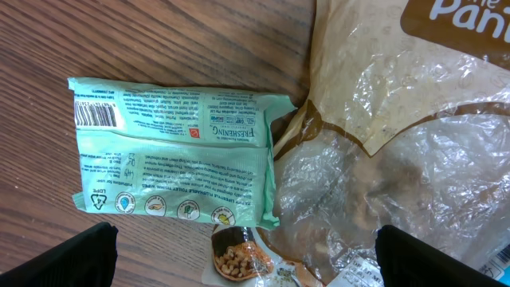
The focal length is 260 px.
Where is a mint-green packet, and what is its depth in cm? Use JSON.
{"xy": [176, 142], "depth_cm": 13.3}
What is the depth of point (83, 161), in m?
0.14
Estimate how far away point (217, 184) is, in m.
0.13
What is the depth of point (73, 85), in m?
0.14
